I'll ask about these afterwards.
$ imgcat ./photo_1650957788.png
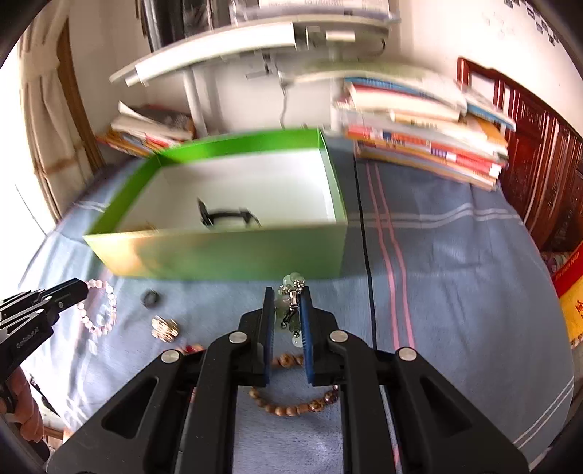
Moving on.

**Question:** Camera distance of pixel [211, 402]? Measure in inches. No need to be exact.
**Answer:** Estimated at 2 in.

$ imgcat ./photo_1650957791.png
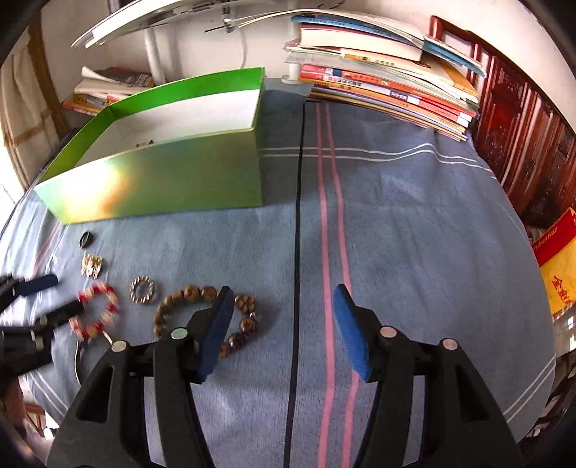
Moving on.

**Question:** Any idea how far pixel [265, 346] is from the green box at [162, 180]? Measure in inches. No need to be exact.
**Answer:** Around 6 in.

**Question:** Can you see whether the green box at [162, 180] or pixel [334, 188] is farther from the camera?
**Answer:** Pixel [334, 188] is further.

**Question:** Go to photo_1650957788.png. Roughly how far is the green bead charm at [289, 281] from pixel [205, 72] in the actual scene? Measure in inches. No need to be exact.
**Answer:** Around 24 in, point to point.

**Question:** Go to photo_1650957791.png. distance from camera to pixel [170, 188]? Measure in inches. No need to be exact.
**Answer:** Somewhere near 6 in.

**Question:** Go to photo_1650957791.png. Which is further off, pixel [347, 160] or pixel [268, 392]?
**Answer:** Pixel [347, 160] is further.

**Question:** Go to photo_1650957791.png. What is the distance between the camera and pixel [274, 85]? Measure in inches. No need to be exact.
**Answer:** Roughly 16 in.

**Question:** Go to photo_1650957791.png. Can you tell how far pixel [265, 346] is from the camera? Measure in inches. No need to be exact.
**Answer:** It's roughly 5 in from the lens.

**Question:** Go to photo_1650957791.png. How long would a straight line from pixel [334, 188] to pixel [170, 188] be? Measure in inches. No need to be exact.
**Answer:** Close to 6 in.

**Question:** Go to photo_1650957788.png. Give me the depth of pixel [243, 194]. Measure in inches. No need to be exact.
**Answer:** Estimated at 13 in.

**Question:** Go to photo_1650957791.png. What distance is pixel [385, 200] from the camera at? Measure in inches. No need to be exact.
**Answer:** Somewhere near 7 in.

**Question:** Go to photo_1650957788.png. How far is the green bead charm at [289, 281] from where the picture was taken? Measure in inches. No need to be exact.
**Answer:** 5 in.

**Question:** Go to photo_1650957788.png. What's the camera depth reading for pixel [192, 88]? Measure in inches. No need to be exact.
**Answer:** Maybe 17 in.

